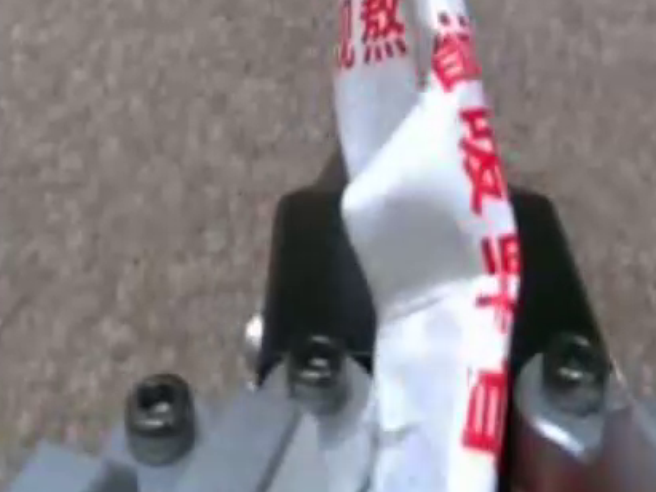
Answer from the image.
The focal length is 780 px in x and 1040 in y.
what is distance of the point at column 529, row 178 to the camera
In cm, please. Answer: 17.3
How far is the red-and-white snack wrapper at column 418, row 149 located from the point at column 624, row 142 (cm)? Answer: 8.8
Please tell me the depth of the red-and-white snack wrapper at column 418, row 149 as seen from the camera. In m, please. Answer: 0.106
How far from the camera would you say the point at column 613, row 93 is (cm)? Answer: 18.0
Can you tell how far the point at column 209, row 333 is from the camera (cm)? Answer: 16.4
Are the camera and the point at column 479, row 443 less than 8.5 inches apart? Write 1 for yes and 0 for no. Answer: 1
